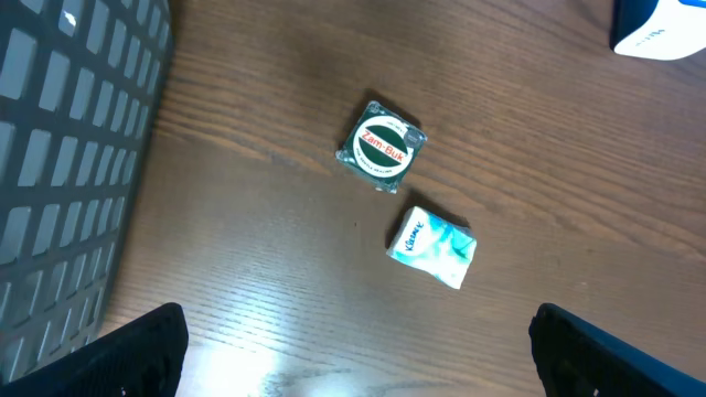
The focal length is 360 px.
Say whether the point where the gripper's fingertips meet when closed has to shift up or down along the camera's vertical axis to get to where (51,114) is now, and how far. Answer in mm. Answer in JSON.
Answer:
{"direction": "up", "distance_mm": 73}

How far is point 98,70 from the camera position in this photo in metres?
0.19

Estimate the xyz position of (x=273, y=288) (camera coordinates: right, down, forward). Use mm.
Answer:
(-77, 84, 336)

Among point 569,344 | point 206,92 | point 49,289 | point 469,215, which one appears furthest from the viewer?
point 469,215

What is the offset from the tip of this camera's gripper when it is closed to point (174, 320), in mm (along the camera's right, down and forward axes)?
(-46, -2, -2)

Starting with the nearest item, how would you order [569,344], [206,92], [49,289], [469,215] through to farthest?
[569,344] → [49,289] → [206,92] → [469,215]

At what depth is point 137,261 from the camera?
0.32 metres

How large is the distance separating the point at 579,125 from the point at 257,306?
0.38 metres

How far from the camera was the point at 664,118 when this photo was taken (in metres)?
0.39

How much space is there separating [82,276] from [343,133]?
23.2cm

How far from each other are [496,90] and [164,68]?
0.31m

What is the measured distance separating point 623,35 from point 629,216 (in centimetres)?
18.9

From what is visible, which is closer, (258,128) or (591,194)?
(258,128)

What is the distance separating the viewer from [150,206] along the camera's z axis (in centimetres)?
32.0

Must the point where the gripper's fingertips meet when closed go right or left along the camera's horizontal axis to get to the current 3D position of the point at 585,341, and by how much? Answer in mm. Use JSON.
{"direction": "right", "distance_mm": 48}

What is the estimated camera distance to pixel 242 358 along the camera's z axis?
0.33m

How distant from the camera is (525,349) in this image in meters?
0.37

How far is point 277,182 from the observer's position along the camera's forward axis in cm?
33.5

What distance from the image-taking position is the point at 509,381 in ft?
1.22

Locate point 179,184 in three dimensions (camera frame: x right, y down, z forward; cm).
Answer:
(-16.0, -1.3, 32.3)

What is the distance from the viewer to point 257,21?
0.33 metres

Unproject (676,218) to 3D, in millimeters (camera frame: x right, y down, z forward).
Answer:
(359, 22, 396)

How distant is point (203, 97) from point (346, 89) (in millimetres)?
132

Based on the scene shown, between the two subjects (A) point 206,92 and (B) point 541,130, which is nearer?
(A) point 206,92

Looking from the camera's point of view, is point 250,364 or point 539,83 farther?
point 539,83

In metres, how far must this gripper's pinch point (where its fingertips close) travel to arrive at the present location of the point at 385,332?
0.28

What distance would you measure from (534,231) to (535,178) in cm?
5.5
